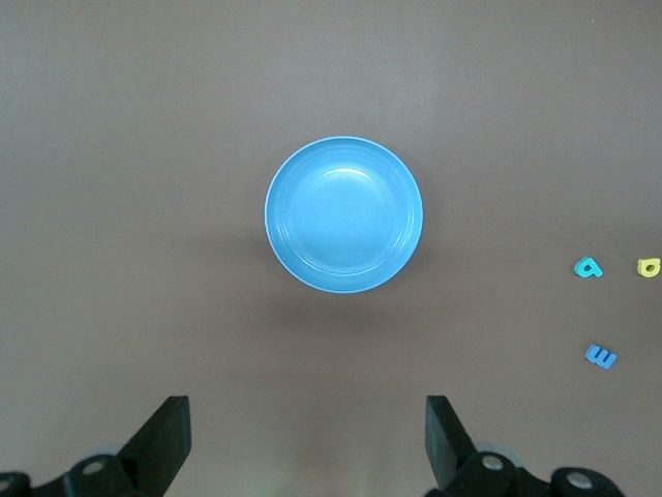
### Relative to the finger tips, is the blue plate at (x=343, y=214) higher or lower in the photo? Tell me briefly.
The blue plate at (x=343, y=214) is higher in the photo.

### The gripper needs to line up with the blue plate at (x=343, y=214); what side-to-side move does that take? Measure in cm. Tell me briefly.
2.2 centimeters to the right, approximately.

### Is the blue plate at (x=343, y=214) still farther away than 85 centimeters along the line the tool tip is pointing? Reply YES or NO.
NO.

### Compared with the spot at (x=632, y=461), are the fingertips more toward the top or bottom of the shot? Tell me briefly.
The fingertips are nearer the top of the shot than the spot at (x=632, y=461).

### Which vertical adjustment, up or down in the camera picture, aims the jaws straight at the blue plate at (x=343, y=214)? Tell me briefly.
Looks like up.

